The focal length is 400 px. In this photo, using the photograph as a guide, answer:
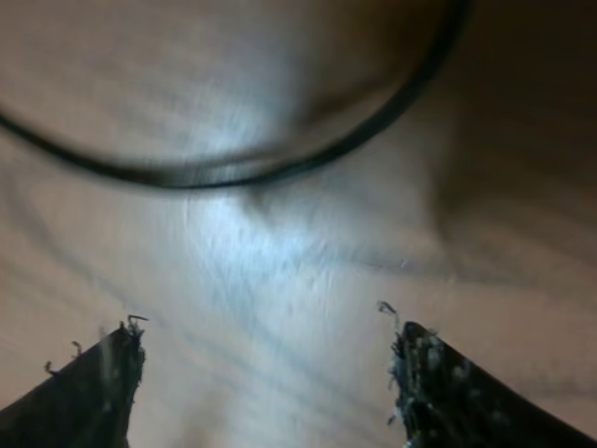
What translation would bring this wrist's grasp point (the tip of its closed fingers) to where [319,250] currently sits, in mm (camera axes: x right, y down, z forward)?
(16, -26, 37)

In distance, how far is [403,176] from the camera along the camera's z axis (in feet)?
0.38

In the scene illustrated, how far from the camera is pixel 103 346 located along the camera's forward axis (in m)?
0.08

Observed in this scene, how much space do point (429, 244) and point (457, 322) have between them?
3.0 cm

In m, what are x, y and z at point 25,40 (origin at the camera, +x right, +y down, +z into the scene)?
(-0.085, -0.057, 0.116)

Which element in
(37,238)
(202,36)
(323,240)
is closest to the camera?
(202,36)

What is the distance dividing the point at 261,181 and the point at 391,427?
0.11 m

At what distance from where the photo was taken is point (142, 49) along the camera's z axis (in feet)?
0.37

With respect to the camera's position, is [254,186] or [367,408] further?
[367,408]

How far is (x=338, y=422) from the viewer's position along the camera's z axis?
0.16 metres

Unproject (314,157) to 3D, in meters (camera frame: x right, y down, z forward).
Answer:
(0.004, -0.019, 0.118)

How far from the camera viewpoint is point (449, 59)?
0.10 metres

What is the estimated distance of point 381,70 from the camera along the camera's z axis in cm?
10.6

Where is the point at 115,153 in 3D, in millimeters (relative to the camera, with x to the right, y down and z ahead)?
(-61, -23, 128)

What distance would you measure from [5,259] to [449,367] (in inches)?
6.76

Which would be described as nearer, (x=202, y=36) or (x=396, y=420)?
(x=202, y=36)

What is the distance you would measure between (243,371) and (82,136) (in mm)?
106

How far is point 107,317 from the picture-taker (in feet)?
0.53

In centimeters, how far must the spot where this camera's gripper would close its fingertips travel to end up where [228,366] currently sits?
7.2

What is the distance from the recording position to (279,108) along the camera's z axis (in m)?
0.11

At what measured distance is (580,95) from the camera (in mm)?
102

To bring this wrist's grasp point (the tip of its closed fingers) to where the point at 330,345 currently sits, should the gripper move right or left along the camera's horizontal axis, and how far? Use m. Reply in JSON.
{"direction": "right", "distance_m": 0.021}

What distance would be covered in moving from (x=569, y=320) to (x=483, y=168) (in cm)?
5.5

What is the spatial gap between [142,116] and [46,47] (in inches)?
1.43

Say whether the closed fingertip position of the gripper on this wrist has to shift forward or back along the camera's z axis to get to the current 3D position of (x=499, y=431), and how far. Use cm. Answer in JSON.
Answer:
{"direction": "back", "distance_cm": 3.4}

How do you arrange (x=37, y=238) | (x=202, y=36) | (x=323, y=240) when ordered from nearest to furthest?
(x=202, y=36)
(x=323, y=240)
(x=37, y=238)
